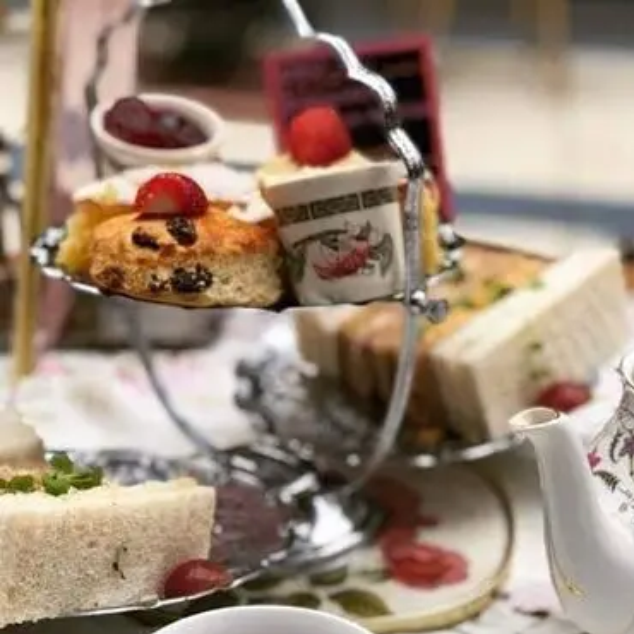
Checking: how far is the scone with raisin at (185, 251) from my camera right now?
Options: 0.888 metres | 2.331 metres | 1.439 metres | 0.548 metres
0.888 metres
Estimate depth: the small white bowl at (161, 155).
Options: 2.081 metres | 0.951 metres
0.951 metres
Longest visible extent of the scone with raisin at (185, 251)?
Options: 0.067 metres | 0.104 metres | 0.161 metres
0.067 metres
